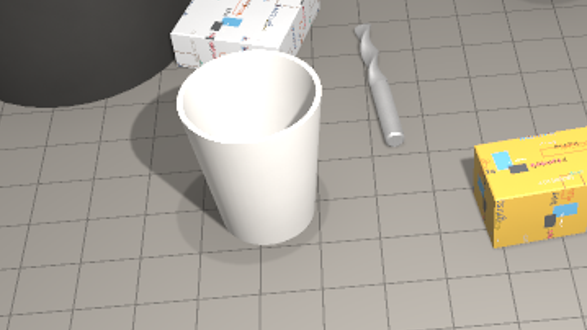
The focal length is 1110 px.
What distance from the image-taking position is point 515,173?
1.965 feet

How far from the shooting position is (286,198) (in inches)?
23.87

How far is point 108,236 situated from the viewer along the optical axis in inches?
25.66

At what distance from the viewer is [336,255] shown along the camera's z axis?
622 millimetres

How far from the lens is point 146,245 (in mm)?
643

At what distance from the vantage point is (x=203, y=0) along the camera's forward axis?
30.11 inches
